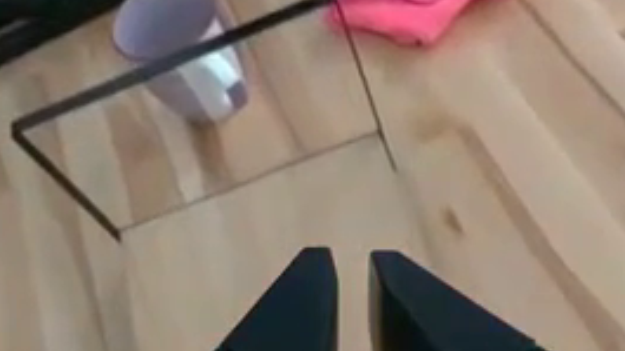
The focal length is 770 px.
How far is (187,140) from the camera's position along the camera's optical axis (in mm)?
635

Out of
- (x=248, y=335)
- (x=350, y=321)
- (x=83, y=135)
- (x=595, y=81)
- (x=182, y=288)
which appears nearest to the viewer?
(x=248, y=335)

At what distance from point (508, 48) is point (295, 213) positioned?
0.721 ft

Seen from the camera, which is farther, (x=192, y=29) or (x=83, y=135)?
(x=83, y=135)

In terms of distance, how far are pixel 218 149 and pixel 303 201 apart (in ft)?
0.42

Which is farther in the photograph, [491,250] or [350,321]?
[491,250]

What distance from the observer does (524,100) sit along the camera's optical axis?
0.57 metres

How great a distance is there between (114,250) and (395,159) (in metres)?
0.23

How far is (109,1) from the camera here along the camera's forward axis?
73.6 cm

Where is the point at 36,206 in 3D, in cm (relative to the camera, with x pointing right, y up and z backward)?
(-23.3, -2.6, -64.2)

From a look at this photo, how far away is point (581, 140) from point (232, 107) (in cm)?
26.2

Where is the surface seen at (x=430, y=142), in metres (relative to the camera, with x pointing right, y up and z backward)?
(0.087, 0.025, -0.574)

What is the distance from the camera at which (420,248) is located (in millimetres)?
531

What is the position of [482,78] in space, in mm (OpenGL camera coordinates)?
(130, 74, -590)

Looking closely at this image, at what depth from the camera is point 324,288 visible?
0.304 feet

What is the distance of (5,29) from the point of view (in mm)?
752

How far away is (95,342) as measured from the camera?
56.1 centimetres

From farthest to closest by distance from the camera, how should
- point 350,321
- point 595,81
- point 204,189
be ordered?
point 204,189
point 595,81
point 350,321

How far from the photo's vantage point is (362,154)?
52.9 centimetres

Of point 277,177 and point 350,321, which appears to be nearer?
point 350,321

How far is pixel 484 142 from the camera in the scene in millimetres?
562

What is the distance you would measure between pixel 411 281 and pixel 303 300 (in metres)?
0.02
